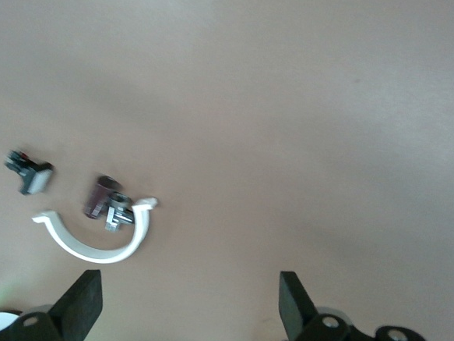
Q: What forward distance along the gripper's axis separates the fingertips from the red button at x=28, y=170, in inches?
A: 10.9 in
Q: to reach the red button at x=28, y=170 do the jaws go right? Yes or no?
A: no
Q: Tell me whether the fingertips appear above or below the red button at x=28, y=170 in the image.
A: below
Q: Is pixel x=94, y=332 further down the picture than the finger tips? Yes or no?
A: yes
